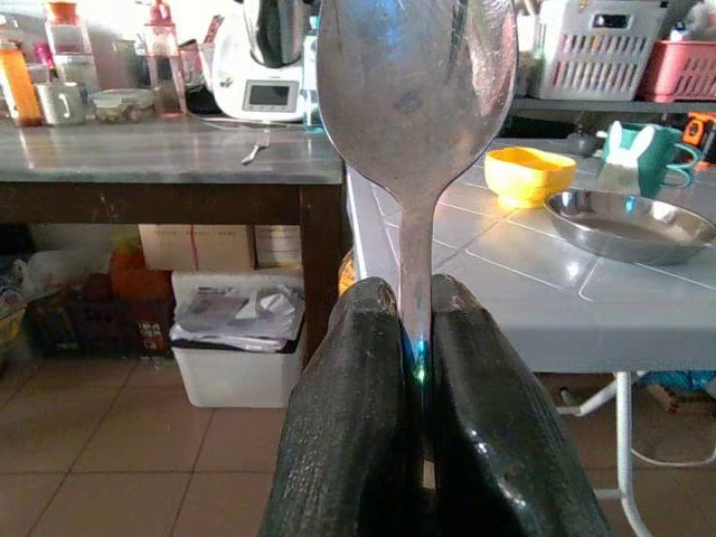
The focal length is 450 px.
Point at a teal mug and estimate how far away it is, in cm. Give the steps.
Position in the image: (655, 161)
Edges: (640, 156), (693, 174)
Span in pixels = sqrt((693 - 640)**2 + (174 - 156)**2) = 56 px
True span ~ 6.3 cm
Distance from the camera = focal length * true span / span in pixels = 450 * 6.3 / 56 = 50.6 cm
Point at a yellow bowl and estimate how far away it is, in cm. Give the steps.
Position in the image: (523, 176)
Edges: (486, 177), (572, 177)
Span in pixels = 572 - 486 = 86 px
True span ~ 9.8 cm
Distance from the camera = focal length * true span / span in pixels = 450 * 9.8 / 86 = 51.3 cm
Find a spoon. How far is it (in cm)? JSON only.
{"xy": [416, 73], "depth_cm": 10.9}
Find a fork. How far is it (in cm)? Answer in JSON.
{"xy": [264, 140], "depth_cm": 88.9}
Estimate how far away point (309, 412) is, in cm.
6.2
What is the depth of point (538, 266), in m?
0.406
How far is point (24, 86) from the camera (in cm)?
95.1
